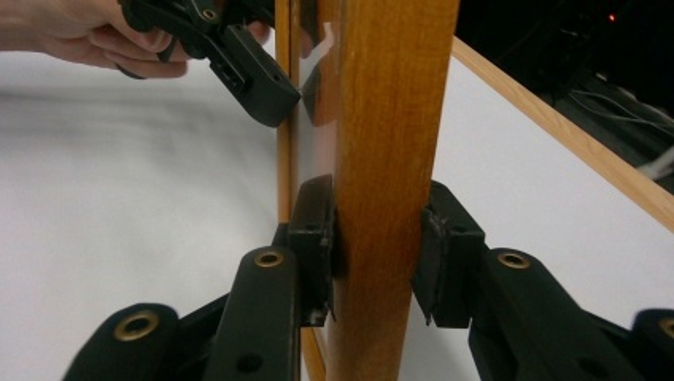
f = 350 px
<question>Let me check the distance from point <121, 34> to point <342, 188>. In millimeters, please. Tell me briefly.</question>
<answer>About 196 mm.</answer>
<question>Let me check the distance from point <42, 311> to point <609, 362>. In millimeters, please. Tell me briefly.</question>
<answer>About 235 mm.</answer>
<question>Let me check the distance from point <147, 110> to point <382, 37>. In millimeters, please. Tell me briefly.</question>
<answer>About 284 mm.</answer>
